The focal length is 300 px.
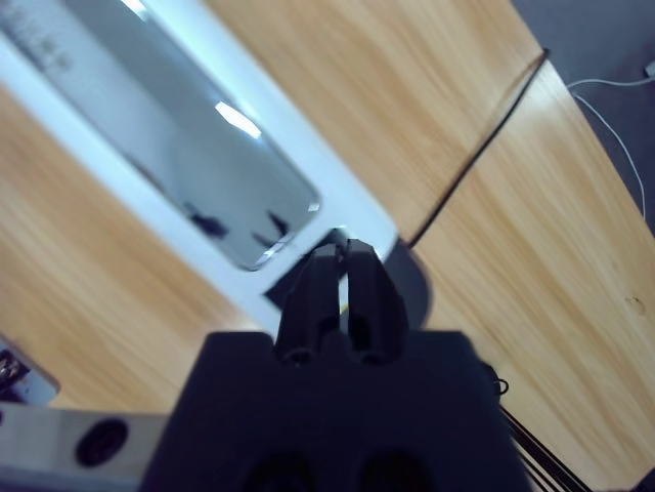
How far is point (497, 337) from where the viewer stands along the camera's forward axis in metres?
0.411

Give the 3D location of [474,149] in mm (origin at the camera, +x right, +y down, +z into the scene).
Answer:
(167, -134, 366)

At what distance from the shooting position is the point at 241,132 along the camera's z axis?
12.9 centimetres

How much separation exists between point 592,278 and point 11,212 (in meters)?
0.707

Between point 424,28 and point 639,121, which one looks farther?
point 639,121

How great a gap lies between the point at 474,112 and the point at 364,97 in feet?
0.435

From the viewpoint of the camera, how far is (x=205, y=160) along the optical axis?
128 millimetres

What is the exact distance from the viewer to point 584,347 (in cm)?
43.1

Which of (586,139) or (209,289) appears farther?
(586,139)

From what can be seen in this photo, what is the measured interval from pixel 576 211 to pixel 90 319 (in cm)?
60.7

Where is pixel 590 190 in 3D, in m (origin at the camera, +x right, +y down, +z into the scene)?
(0.333, -0.092, 0.393)

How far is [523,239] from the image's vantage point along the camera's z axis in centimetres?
39.3

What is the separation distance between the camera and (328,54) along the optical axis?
12.94 inches

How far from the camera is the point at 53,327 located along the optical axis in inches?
13.10

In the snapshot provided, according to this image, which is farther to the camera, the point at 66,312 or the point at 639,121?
the point at 639,121

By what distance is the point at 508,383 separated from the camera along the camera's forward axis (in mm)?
404

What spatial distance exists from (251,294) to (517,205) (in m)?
0.372

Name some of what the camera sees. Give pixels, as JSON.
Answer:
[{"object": "cable", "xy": [483, 146]}]
